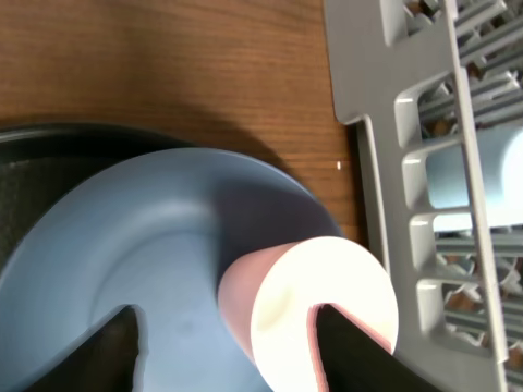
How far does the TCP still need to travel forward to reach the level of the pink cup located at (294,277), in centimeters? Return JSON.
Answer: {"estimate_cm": 5.4}
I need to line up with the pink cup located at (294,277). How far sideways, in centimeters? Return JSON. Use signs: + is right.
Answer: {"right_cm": 3.0}
